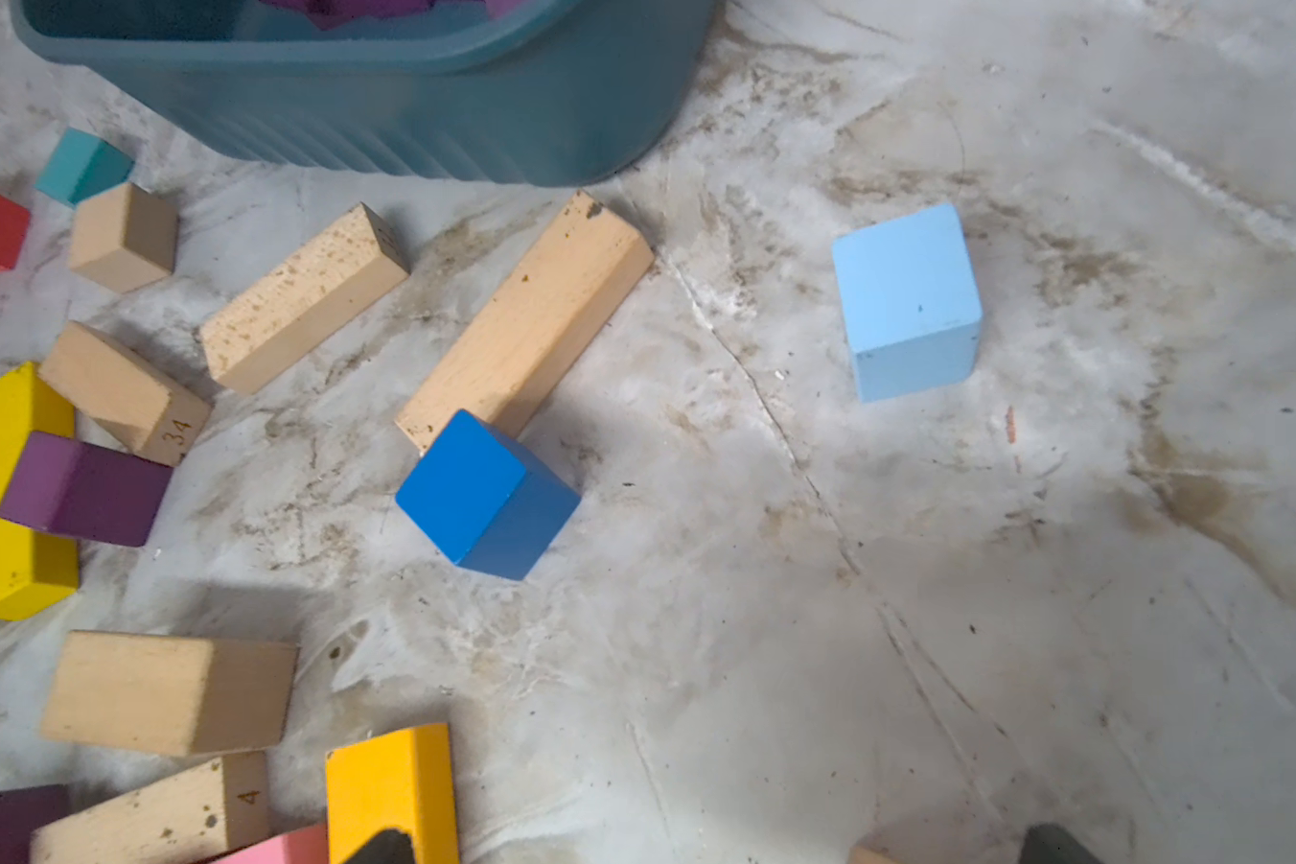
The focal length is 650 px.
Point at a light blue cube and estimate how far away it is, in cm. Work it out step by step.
Location: (84, 169)
Edges: (68, 203), (104, 141)
Apparent size = sqrt((104 - 68)^2 + (203 - 141)^2) = 72 px
Actual size ≈ 2.9 cm
Depth = focal length * actual size / apparent size = 650 * 2.9 / 72 = 26.2 cm
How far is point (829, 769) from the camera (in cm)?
15.6
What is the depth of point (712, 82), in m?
0.214
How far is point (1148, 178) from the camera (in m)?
0.168
